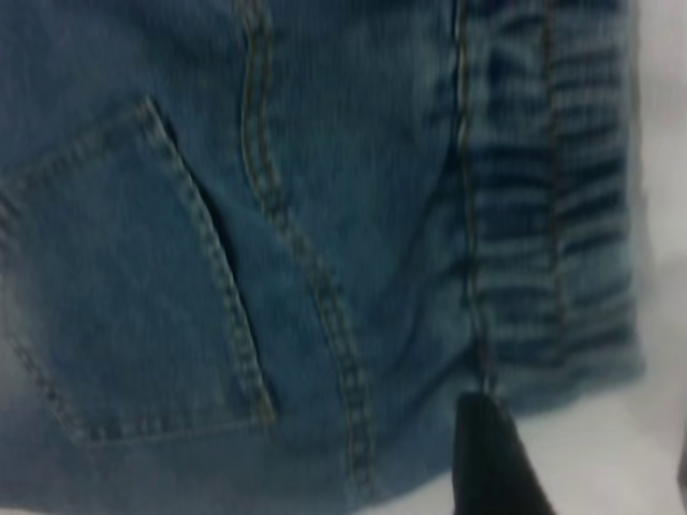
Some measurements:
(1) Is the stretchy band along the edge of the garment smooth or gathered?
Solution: Gathered
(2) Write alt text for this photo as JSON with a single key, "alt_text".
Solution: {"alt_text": "Blurry close-up of blue denim clothing with a stitched pocket and a gathered elastic waistband, lying on a pale surface."}
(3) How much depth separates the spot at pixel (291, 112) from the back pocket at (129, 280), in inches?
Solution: Subtracting the depth of the spot at pixel (291, 112) from that of the back pocket at (129, 280) gives 2.4 inches.
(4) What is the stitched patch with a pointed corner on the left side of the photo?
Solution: It is a pocket sewn onto the garment.
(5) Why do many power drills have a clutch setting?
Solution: It lets the drill stop driving at a chosen torque so screws are not overtightened or stripped.
